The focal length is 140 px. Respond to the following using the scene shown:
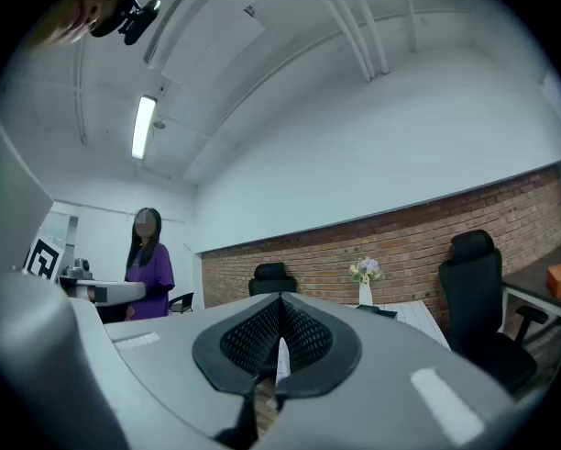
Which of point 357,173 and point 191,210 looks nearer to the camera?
point 357,173

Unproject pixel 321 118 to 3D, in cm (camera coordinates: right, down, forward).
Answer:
(42.5, -110.2, 120.6)

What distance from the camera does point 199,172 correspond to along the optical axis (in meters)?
2.751

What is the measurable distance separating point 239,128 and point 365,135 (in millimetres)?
1813

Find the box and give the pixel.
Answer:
(379,311)

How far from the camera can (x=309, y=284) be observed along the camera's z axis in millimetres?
1199

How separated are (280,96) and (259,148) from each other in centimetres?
76.2

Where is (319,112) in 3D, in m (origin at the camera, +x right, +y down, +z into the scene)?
(0.422, -1.213, 1.228)

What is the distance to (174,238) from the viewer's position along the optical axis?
255.7 centimetres

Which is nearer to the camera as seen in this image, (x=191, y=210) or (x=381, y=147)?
(x=381, y=147)

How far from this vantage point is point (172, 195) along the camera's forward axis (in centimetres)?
268.4

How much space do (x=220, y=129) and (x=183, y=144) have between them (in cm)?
85.2

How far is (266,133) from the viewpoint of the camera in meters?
1.712

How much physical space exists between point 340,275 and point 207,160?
2.976 meters

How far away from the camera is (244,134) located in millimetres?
1996

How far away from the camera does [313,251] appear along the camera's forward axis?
4.049 ft

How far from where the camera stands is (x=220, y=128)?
70.69 inches

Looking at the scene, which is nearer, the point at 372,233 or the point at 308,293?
the point at 372,233
